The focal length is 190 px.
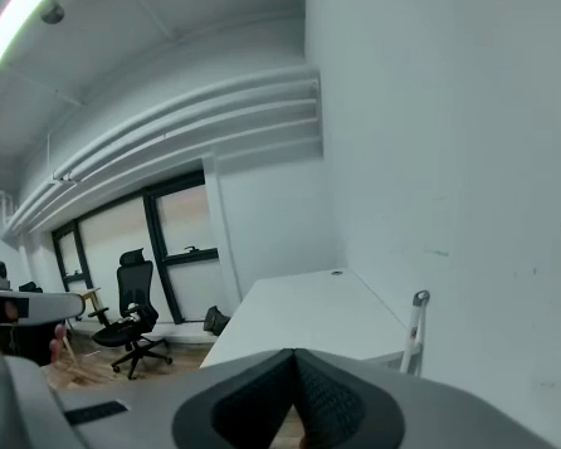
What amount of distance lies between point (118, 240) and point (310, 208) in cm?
257.1

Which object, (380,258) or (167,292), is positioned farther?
(167,292)

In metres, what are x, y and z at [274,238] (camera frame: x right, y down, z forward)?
(-0.052, 0.124, 1.706)

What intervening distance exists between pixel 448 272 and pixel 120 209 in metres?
3.16

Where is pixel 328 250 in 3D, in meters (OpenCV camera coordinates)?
(0.435, 0.233, 1.659)

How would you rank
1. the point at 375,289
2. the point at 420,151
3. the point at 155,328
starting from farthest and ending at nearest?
the point at 155,328 > the point at 375,289 > the point at 420,151

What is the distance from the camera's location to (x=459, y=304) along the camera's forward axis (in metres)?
0.24

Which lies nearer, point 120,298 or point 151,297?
point 120,298

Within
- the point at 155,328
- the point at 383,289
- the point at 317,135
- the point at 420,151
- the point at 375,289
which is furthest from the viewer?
the point at 155,328

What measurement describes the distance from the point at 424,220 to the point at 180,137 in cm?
202.2

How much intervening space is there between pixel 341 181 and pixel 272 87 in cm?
88.2

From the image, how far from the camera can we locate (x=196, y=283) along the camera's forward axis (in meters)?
2.10

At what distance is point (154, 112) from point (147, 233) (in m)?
1.52

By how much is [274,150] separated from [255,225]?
69.6 centimetres

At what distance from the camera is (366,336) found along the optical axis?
0.45 metres

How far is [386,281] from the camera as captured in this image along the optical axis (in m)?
0.58

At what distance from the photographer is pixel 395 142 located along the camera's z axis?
1.445 feet

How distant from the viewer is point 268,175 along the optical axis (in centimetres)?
169.1

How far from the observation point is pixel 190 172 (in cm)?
200.6

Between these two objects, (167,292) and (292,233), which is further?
(167,292)

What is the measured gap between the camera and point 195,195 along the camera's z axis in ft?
6.80

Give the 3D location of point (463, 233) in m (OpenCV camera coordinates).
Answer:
(0.308, 0.004, 0.243)

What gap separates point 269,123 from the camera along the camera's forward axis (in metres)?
1.67
